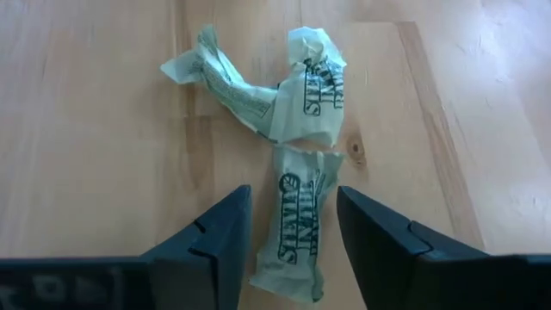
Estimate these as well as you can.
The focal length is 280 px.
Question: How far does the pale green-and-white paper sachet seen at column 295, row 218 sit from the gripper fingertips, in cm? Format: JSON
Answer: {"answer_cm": 1.0}

